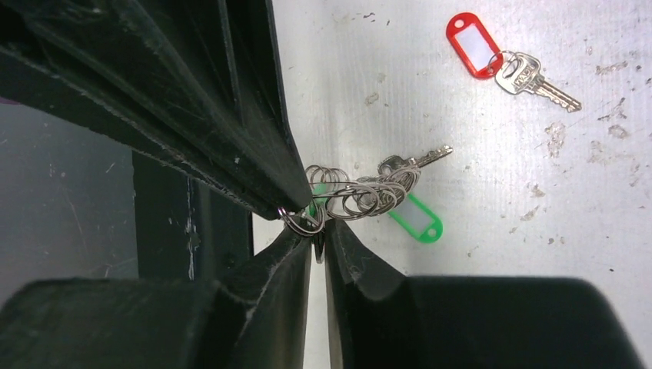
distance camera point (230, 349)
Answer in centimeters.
Approx. 4.7 cm.
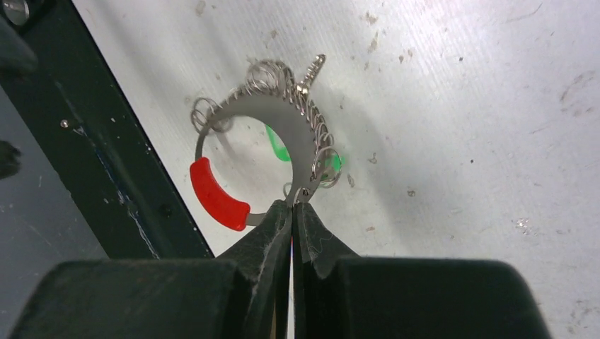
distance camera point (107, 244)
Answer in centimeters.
Approx. 34.1 cm.
